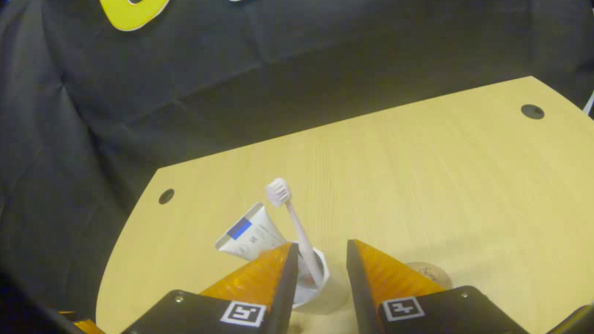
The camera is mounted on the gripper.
Guess how far the desk at [470, 181] is from the lens. Report lengths in mm. Number only.
285
Guess how far the spot at [402, 285] is from the lens. Report lengths in mm. Number only.
89
Guess how far the spot at [423, 239] is from the lens. Report lengths in mm. Number only.
262
Guess how far the spot at [422, 215] is from the lens. Report lengths in mm. Number only.
288
Guess how far the spot at [462, 37] is from the lens. Report lengths in mm. Number only.
343
Guess how far the spot at [355, 5] is from the lens. Report lengths in mm. Number only.
343
what is distance of the spot at [247, 144] to the camera
Report lengths in mm. Number only.
662
How far does the spot at [173, 111] lie from the point of view of this shot (mm)? Number only.
612
